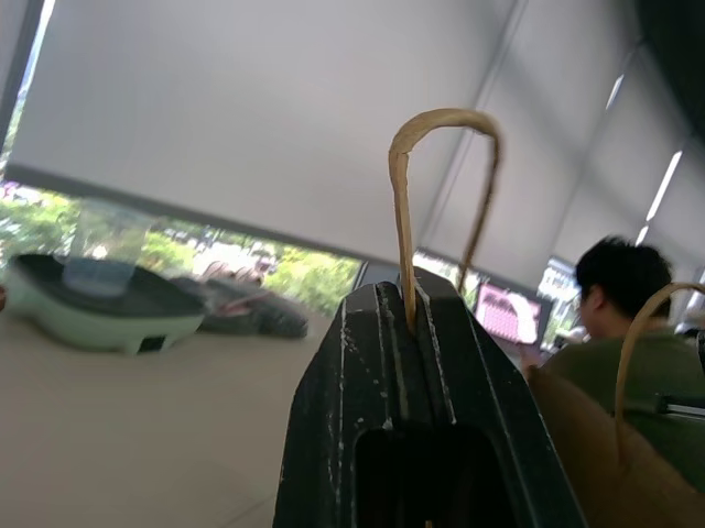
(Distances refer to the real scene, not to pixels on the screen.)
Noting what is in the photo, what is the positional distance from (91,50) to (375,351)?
30.21 inches

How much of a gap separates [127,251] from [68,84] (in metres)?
0.316

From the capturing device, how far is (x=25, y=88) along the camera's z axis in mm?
587

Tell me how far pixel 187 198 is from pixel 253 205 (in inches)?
6.09

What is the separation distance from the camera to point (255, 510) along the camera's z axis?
0.939 feet

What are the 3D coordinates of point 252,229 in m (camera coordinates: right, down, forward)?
(-0.220, -0.074, 0.970)

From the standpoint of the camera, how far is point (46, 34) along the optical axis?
0.599 metres

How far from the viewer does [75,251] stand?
0.470 m

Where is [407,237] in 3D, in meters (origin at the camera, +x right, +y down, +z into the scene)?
(0.010, -0.005, 0.080)

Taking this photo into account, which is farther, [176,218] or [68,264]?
[176,218]

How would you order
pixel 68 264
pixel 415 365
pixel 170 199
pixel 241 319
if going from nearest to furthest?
pixel 415 365 < pixel 68 264 < pixel 241 319 < pixel 170 199

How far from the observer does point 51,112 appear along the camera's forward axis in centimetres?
62.6

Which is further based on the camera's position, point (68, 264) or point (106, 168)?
point (106, 168)

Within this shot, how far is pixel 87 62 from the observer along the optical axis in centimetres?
64.0

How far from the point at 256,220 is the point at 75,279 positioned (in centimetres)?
52.0

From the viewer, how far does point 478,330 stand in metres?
0.068

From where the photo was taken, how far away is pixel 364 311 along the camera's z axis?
0.245 ft

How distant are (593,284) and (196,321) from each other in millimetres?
889

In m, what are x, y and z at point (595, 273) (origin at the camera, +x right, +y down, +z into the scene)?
(0.563, 0.026, 1.002)

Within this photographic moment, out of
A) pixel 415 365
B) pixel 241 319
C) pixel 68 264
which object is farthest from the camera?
pixel 241 319

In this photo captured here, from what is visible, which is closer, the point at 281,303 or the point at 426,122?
the point at 426,122

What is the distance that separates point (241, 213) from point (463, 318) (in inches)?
35.92

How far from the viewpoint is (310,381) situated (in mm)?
65
